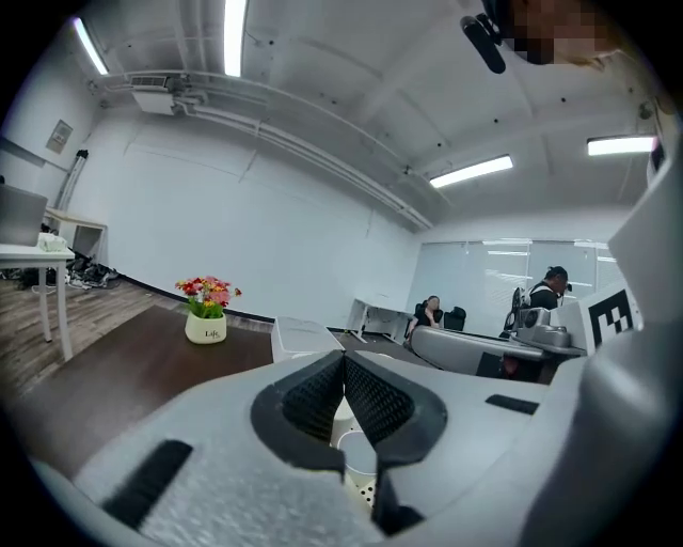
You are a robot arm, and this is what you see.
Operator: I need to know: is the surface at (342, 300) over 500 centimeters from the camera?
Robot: no
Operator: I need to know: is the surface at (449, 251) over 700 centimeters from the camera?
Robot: no
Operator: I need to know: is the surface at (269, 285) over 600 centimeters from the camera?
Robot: no
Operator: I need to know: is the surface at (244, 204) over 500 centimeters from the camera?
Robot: no
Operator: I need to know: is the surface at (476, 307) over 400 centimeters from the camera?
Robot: no
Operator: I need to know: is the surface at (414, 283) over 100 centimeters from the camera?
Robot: yes
